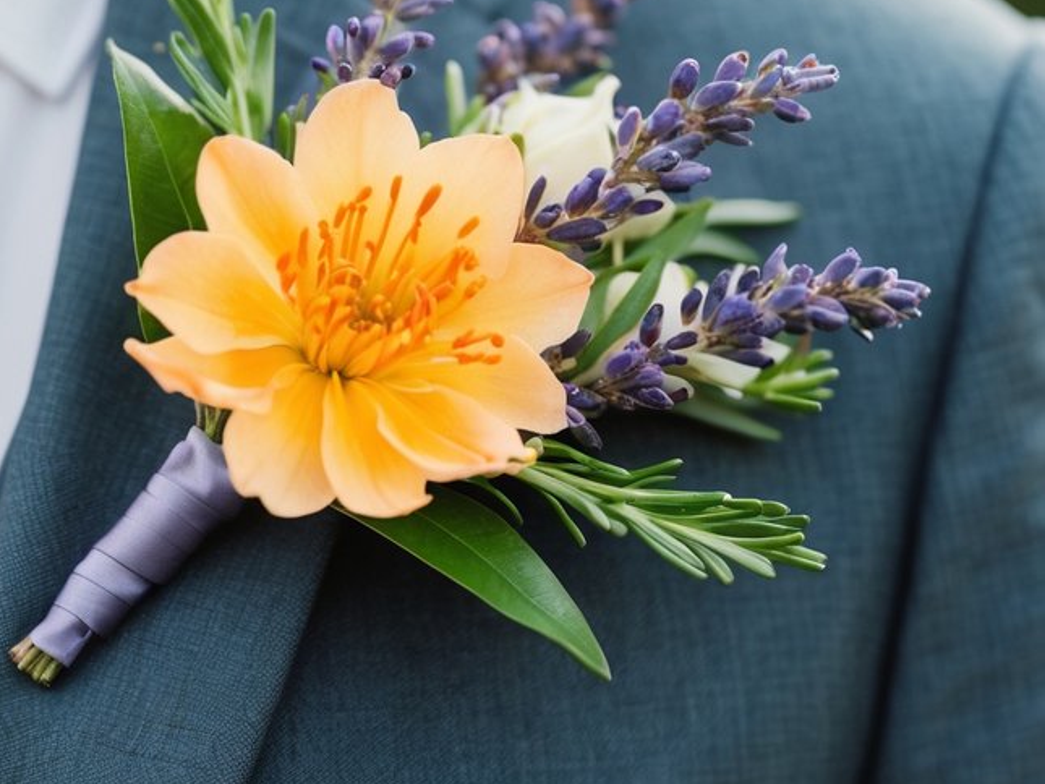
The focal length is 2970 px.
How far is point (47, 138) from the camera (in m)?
0.651
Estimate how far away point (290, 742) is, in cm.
57.9
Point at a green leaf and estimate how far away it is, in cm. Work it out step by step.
Pixel: (156, 159)
Edges: (140, 60), (159, 332)
Apparent span = √((159 − 140)² + (332 − 60)²) = 273 px
Real span ≈ 5.1 cm
Depth = focal length × real span / apparent span = 2970 × 5.1 / 273 = 55.5 cm
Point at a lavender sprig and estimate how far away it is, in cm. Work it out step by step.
Pixel: (737, 328)
Edges: (569, 387), (919, 281)
Apparent span = √((919 − 569)² + (387 − 281)²) = 366 px
Real span ≈ 6.7 cm
Depth = focal length × real span / apparent span = 2970 × 6.7 / 366 = 54.4 cm
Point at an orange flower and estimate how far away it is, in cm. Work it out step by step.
Pixel: (362, 310)
Edges: (157, 248), (554, 378)
Apparent span = √((554 − 157)² + (378 − 248)²) = 418 px
Real span ≈ 7.3 cm
Depth = focal length × real span / apparent span = 2970 × 7.3 / 418 = 51.9 cm
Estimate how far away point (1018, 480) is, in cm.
63.0
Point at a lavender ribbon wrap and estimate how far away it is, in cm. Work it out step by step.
Pixel: (141, 546)
Edges: (46, 653), (222, 452)
Apparent span = √((222 − 46)² + (653 − 452)²) = 267 px
Real span ≈ 5.1 cm
Depth = focal length × real span / apparent span = 2970 × 5.1 / 267 = 56.7 cm
